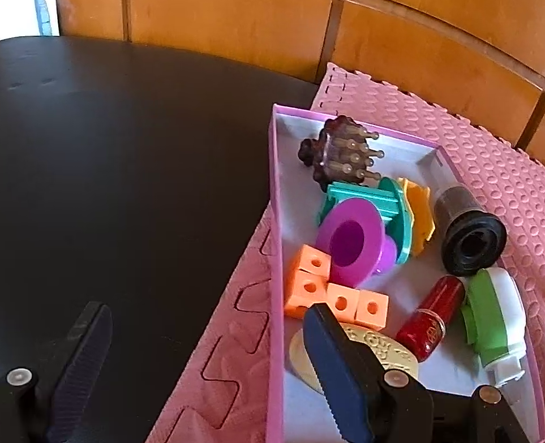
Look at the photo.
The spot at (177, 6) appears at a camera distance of 506 mm.
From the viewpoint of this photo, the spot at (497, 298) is 182 mm away.
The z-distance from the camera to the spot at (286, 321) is 191 mm.
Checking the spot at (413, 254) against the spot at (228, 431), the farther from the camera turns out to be the spot at (413, 254).
